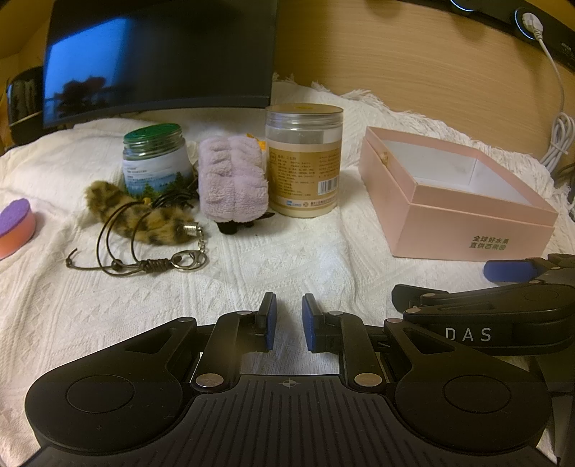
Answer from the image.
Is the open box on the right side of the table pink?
Yes, it's pink.
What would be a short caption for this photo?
Jars, soft items and a pink box on a white cloth
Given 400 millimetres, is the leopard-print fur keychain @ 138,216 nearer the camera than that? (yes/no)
yes
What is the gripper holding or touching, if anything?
The gripper doesn't appear to be holding anything.
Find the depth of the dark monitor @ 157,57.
324 millimetres
